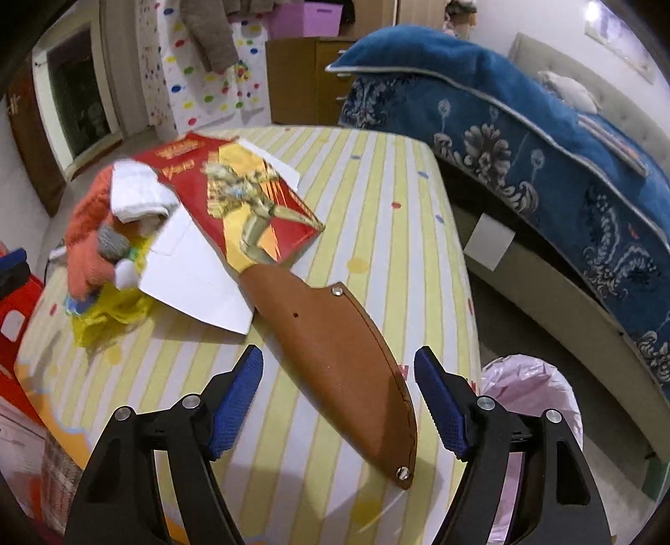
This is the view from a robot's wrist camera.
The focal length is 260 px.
What distance separates the brown leather sheath at x=344, y=361 from the white tissue at x=138, y=195 in centimetres? Leave out the unit. -> 16.6
Which has the larger depth value, the white tissue at x=138, y=195 or the pink liner at x=532, y=394? -> pink liner
Determine whether pixel x=196, y=197 is located at a distance greater than 40 centimetres from the camera. -> nope
Which is closer: pixel x=342, y=190, the brown leather sheath at x=344, y=361? -> brown leather sheath at x=344, y=361
Roughly how far is pixel x=372, y=427 from the pink liner at x=532, y=394 in the actual scene in centimetres? Leave out the unit. -> 37.3
